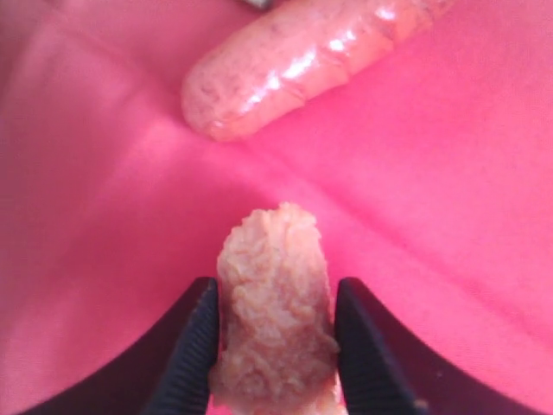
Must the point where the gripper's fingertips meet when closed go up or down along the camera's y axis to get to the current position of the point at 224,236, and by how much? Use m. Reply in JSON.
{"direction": "up", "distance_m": 0.019}

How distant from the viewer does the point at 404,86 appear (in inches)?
5.35

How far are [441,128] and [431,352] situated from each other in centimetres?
7.6

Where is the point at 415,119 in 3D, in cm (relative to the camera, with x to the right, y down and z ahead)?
(4.4, -2.2, 13.5)

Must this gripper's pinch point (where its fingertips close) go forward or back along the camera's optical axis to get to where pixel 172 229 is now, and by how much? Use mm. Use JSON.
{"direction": "forward", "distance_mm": 24}

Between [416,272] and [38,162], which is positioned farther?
[38,162]

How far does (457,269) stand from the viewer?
0.426ft

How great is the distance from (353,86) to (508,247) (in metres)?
0.068

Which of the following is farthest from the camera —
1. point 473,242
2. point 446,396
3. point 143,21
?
point 143,21

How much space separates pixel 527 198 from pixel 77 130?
0.490 feet

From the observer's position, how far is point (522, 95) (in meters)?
0.129

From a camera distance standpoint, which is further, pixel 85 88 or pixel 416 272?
pixel 85 88

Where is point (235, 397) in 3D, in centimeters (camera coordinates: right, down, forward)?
(-0.9, 4.6, 9.6)

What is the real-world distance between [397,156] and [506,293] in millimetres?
52

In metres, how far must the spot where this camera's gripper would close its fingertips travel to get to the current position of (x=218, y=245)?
0.033

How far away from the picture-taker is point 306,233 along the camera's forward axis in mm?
113

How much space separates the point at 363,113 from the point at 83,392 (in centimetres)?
10.8

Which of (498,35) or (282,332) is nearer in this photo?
(282,332)

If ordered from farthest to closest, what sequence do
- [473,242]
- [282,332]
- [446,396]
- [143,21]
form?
[143,21], [473,242], [282,332], [446,396]

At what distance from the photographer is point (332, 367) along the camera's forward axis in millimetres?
102

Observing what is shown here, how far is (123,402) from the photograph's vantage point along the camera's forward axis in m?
0.063

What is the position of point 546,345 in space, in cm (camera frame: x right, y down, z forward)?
(7.9, 4.5, 12.4)

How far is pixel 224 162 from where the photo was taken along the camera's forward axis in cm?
14.3

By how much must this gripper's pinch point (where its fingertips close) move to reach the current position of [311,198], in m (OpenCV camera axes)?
(0.010, -0.031, 0.018)

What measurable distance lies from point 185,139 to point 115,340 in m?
0.071

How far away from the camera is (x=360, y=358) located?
90 millimetres

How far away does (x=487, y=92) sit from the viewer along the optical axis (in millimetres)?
131
